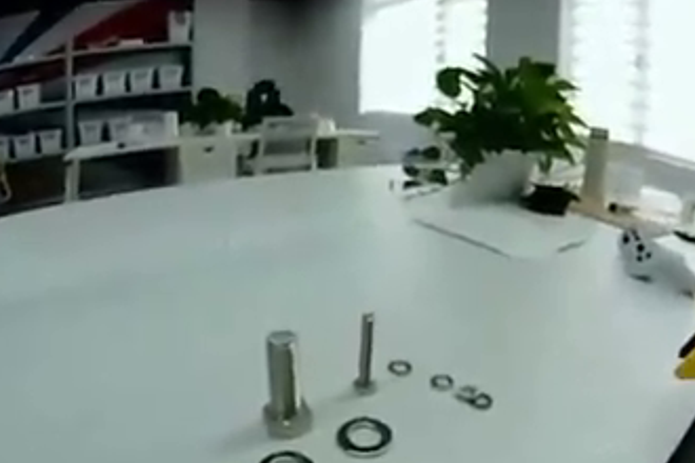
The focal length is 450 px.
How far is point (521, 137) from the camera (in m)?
0.95
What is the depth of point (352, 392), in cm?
32.1
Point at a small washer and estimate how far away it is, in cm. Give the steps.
Position in the image: (352, 426)
Edges: (338, 437), (392, 437)
Size in the image = 392 − 338 = 54 px
Real size ≈ 3.5 cm
Depth = focal length × real size / size in the image = 450 × 3.5 / 54 = 29.2 cm
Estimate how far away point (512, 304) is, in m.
0.47
